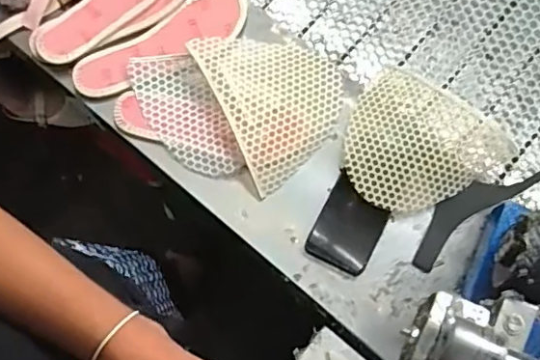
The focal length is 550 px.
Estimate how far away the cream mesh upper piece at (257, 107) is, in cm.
69.2
